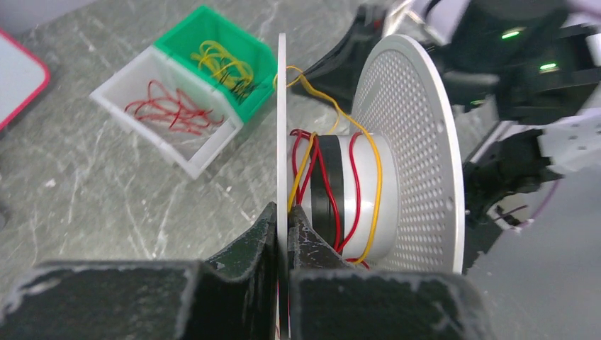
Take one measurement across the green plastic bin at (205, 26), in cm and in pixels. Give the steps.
True size ≈ 18.4 cm
Edges: (182, 21), (269, 95)
Size in pixels = √((269 - 182)² + (95 - 21)²) = 114 px
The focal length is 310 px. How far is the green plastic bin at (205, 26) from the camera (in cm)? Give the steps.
Depth = focal length × true size / size in pixels = 310 × 18.4 / 114 = 50.0 cm
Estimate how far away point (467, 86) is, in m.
0.285
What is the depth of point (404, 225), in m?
0.156
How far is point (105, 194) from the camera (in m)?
0.460
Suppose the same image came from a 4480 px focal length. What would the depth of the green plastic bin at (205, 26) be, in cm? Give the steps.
Depth = focal length × true size / size in pixels = 4480 × 18.4 / 114 = 723.1 cm
